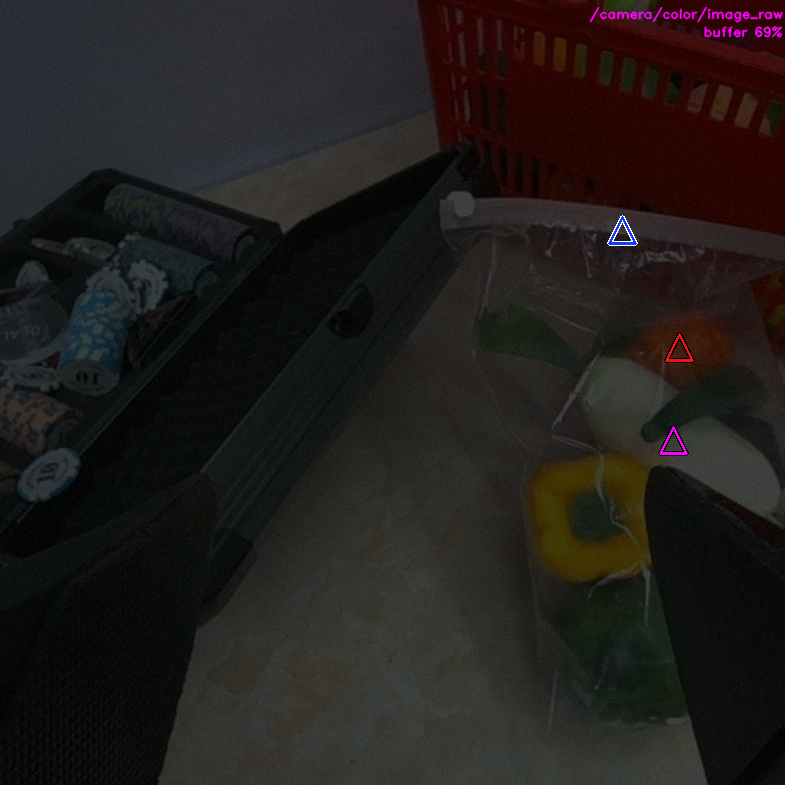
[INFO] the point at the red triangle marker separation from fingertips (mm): 332
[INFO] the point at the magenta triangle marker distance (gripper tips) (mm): 270
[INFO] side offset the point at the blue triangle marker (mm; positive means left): -114
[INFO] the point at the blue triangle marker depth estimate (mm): 432
